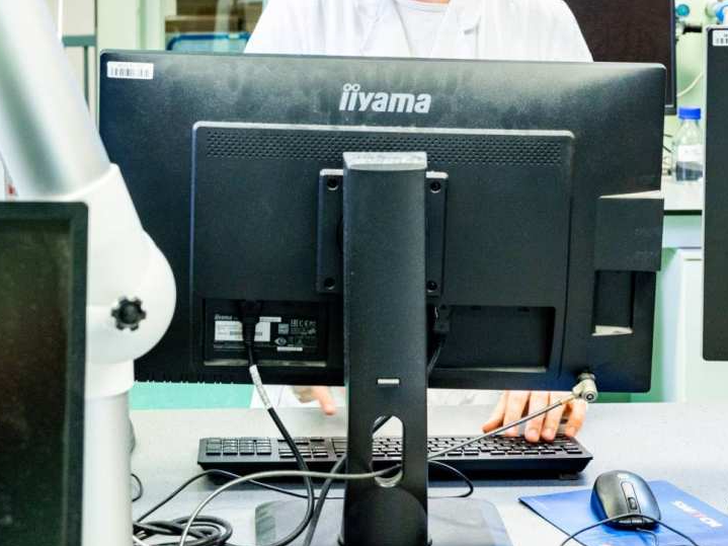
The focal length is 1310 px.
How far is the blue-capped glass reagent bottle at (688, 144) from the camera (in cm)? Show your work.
Edges: (690, 106), (688, 181)
Actual span ≈ 17.2 cm
Span in pixels = √((690 − 688)² + (181 − 106)²) = 75 px
Distance from the camera = focal length × actual span ÷ span in pixels = 1310 × 17.2 ÷ 75 = 300.4 cm
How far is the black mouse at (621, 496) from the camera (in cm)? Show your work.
Edges: (591, 501), (657, 502)
Actual span ≈ 6.4 cm
Span in pixels = √((657 − 591)² + (502 − 501)²) = 66 px
Distance from the camera = focal length × actual span ÷ span in pixels = 1310 × 6.4 ÷ 66 = 127.0 cm
